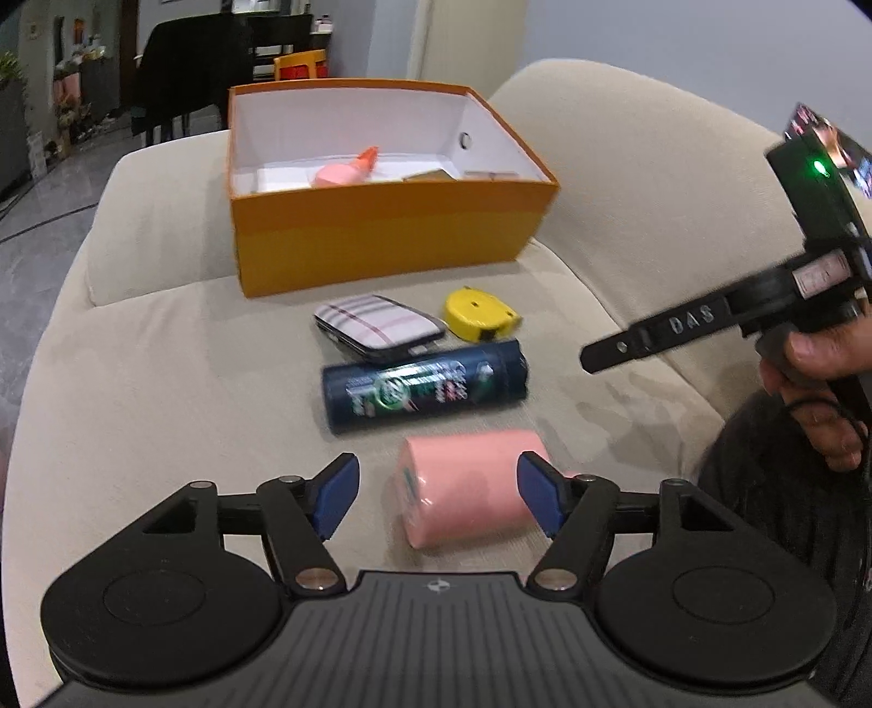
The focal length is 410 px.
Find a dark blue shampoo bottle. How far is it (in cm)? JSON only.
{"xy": [424, 384], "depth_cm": 23.5}
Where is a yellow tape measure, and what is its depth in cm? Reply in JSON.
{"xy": [477, 313], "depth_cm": 30.9}
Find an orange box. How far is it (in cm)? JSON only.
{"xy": [381, 240], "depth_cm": 32.4}
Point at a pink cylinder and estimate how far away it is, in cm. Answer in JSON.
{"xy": [469, 493], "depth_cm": 18.0}
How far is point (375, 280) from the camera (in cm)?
36.3
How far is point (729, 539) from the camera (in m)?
0.059
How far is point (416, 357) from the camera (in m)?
0.242
